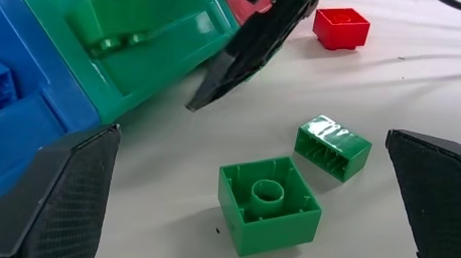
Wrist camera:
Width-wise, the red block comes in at 1.7 inches.
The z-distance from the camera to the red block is 11.7 inches.
